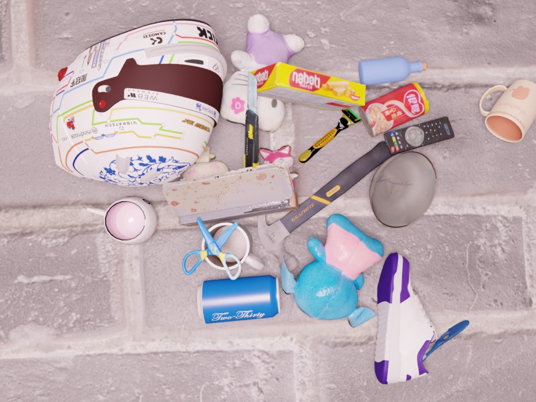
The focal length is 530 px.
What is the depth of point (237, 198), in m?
0.900
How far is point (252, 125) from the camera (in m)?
0.943
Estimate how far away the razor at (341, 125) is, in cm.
103.6
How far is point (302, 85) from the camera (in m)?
0.934
